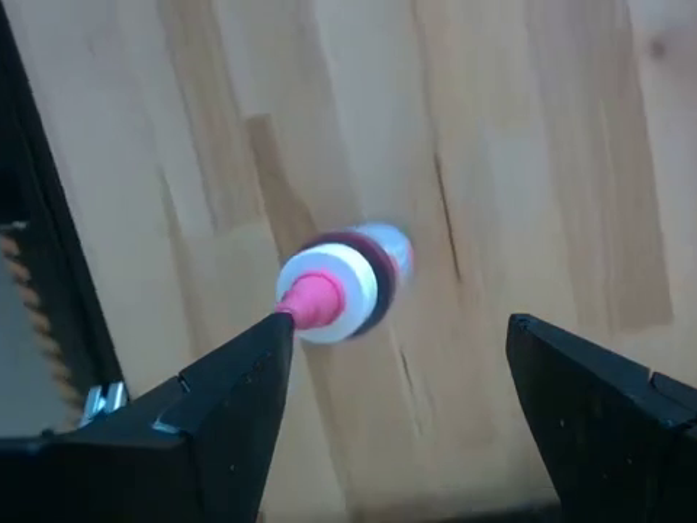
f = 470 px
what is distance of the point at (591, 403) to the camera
Approx. 0.073 m.
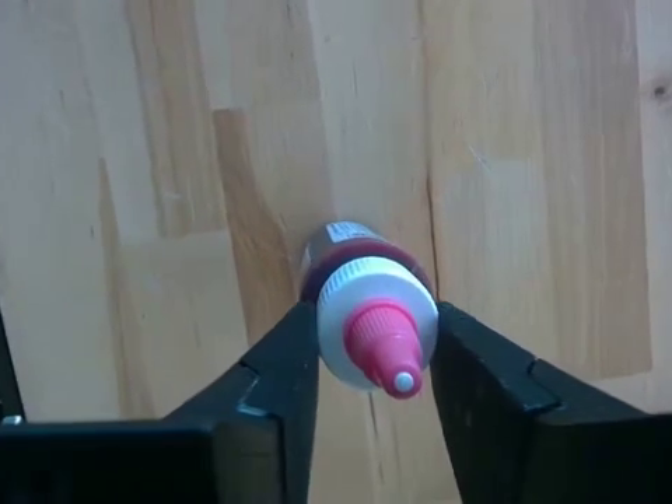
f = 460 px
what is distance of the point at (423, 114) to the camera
Approx. 0.184 m.
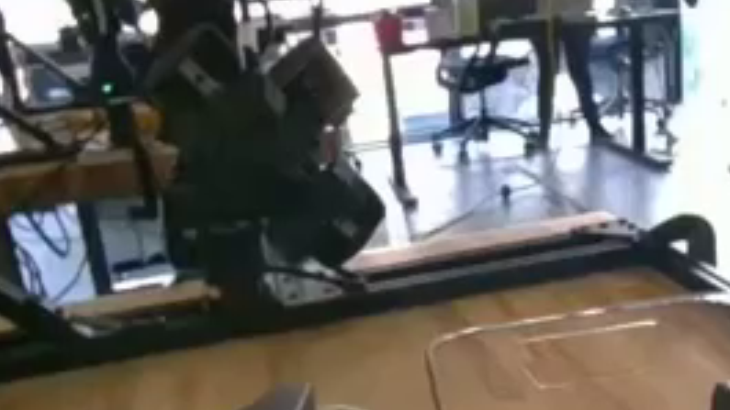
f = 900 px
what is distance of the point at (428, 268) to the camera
Approx. 0.831 m.
